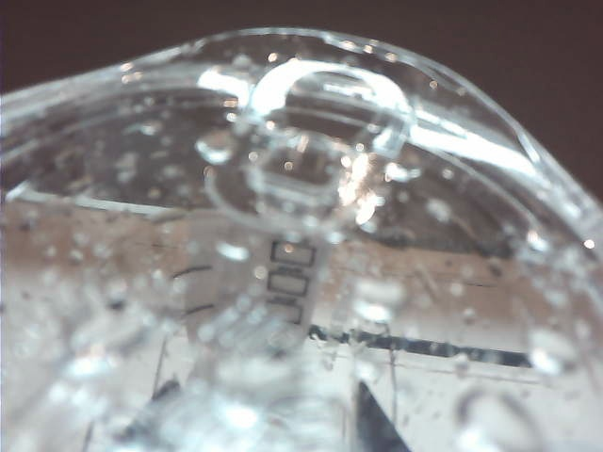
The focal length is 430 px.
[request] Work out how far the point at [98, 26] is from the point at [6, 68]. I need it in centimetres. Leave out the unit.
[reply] 9.6
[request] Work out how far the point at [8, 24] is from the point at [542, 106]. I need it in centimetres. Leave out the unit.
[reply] 42.9
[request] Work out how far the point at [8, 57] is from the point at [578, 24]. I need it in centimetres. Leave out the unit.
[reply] 44.4
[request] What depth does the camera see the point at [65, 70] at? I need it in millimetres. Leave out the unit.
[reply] 356
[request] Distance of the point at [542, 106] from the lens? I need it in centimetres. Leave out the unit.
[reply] 34.5
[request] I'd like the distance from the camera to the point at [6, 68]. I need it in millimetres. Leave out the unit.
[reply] 358
